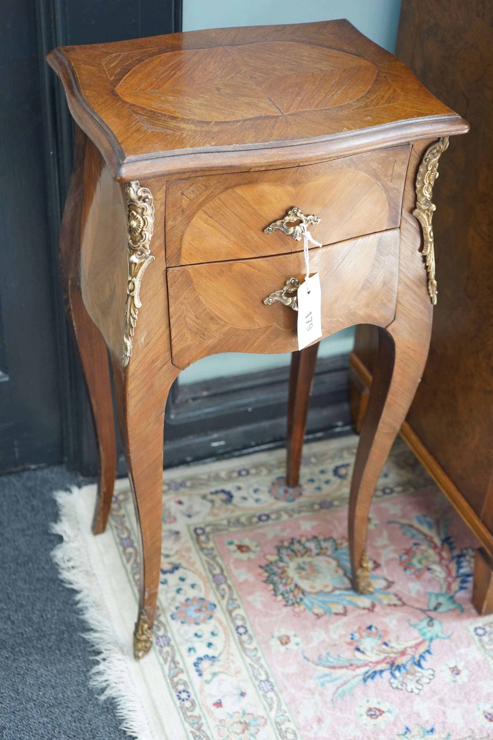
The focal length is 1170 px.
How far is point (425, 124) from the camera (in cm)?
120.9
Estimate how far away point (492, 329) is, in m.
1.47
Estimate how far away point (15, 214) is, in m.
1.56
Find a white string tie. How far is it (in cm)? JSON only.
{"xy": [305, 247], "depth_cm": 123.2}
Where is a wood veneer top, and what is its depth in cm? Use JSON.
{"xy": [242, 97], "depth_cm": 125.4}
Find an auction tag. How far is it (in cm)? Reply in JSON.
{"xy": [309, 311], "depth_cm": 127.3}
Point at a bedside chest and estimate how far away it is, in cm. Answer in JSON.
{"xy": [239, 229], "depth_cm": 121.5}
